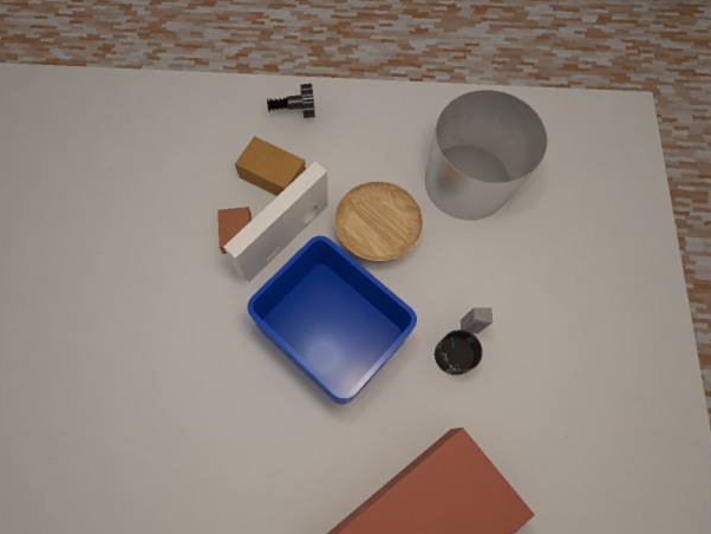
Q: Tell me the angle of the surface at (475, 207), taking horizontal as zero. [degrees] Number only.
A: 85
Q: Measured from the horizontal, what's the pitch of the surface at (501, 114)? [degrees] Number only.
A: 87
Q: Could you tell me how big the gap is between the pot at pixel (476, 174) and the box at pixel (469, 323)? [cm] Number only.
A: 14
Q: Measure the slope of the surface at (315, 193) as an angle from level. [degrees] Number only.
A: 90
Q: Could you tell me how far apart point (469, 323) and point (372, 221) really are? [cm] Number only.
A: 20
